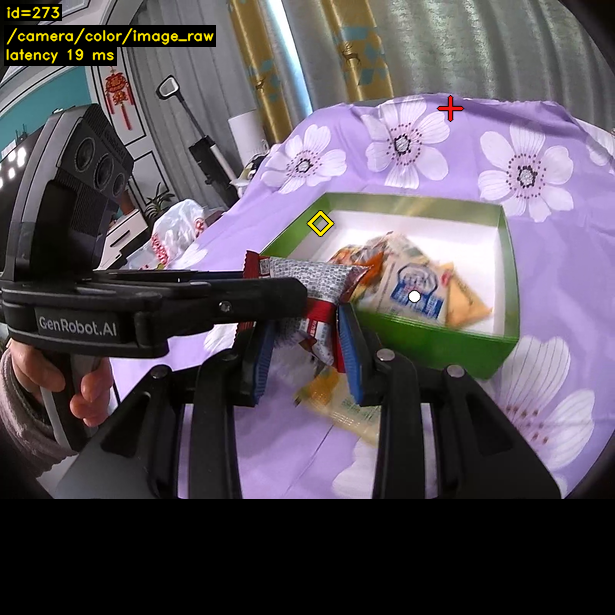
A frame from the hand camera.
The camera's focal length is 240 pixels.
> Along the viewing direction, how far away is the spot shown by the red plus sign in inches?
14.8 in.
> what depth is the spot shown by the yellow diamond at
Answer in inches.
14.3 in.
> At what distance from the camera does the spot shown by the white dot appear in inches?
7.4 in.
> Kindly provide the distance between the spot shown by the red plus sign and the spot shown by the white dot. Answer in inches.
17.8 in.
